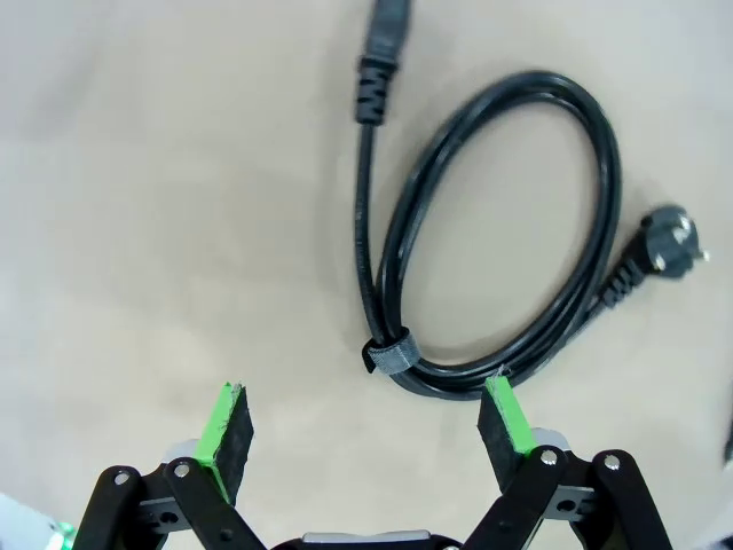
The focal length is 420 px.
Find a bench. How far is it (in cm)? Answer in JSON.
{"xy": [139, 207], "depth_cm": 16.9}
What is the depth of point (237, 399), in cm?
13.3
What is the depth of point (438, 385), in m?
0.19
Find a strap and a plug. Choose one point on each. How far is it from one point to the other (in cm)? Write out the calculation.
Strap: at (387, 356), depth ≈ 17.3 cm
Plug: at (668, 241), depth ≈ 15.6 cm
Gap across the image ≈ 14.1 cm
Depth gap = 17.3 - 15.6 = 1.7 cm
Straight-line distance = √(gap across the image² + depth gap²) = √(14.1² + 1.7²) = 14.2 cm
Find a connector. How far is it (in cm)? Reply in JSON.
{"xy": [378, 70], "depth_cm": 14.3}
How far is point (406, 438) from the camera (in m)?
0.20
